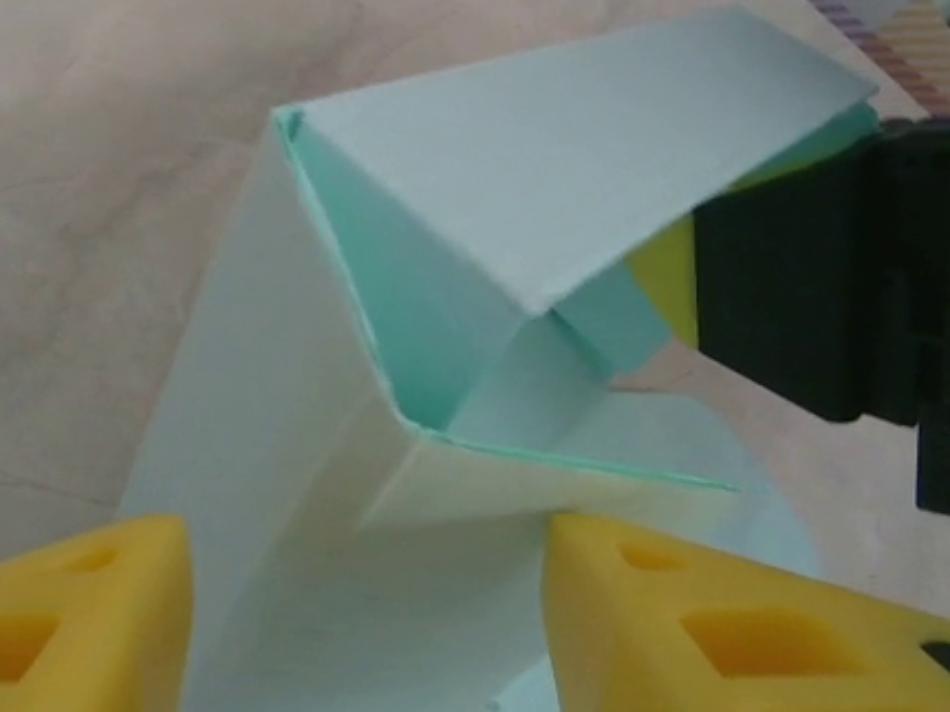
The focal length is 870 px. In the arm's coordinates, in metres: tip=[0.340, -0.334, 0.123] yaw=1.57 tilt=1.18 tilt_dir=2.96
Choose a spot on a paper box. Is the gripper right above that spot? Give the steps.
Paper box: at (549, 177)
Where the gripper would land: (367, 561)
Gap right in the image: about 0.015 m
Gap up in the image: about 0.043 m
Image right, in the arm's axes = (cos(yaw), sin(yaw)) = (cos(1.57), sin(1.57)) = (0.001, 1.000)
Image up, in the arm's axes = (-sin(yaw), cos(yaw)) = (-1.000, 0.001)
Move = gap right * image right + gap up * image up = 0.015 * (0.001, 1.000) + 0.043 * (-1.000, 0.001) = (-0.043, 0.015) m
Target = tip + move = (0.340, -0.334) + (-0.043, 0.015) = (0.297, -0.319) m
Distance to move = sqrt((-0.043)^2 + 0.015^2) = 0.046 m
Lined up (within 0.02 m)? 0.046 >= 0.02, so no
